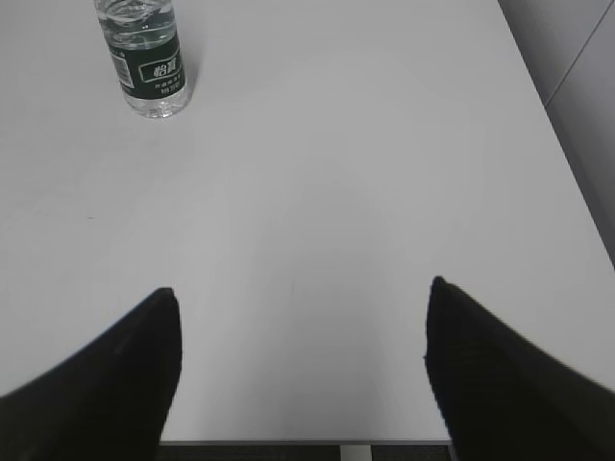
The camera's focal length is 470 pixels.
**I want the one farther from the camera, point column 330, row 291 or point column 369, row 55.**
point column 369, row 55

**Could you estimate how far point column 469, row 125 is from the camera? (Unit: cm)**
47.8cm

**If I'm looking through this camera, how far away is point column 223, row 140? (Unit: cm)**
44.2cm

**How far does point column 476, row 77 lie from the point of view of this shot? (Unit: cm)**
52.5cm

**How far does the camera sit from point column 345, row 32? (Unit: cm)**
55.6cm

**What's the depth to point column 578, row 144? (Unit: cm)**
50.9cm

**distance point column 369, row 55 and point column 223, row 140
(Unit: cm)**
20.7cm

